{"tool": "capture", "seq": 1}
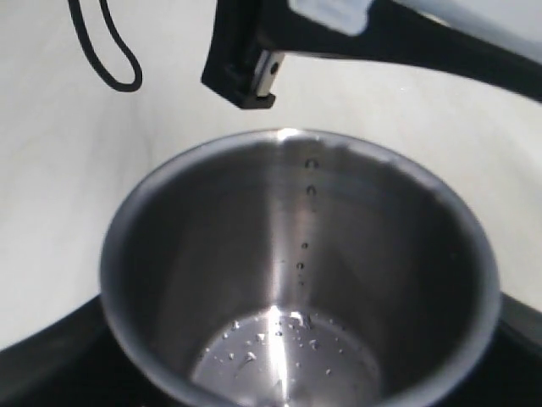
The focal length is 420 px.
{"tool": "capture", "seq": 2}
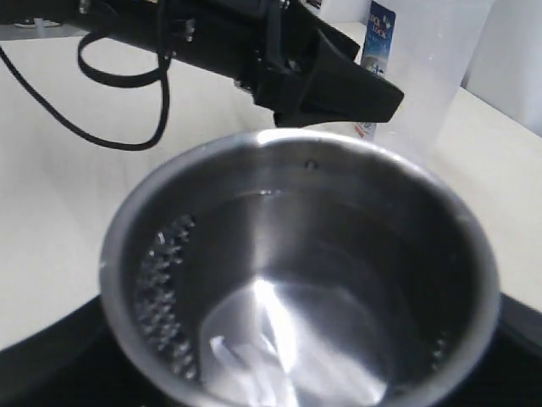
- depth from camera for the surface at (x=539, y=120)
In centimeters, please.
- Around 41.7 cm.
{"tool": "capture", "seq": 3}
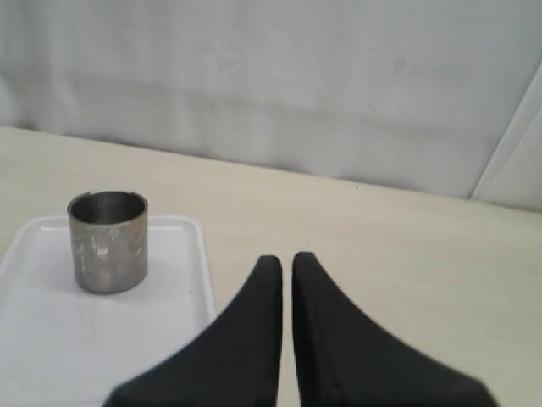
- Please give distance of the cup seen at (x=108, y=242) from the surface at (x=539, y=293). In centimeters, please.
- Around 50.1 cm.
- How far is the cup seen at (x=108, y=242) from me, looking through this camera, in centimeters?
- Around 38.7 cm.
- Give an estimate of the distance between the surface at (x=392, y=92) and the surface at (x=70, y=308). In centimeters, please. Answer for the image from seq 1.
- Around 26.3 cm.
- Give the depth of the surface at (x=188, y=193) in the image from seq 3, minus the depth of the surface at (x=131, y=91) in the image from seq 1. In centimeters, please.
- 31.1 cm.
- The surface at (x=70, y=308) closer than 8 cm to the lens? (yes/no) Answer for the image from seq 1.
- No.
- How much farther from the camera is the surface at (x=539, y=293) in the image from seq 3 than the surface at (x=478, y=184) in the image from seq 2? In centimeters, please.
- 17.2 cm.
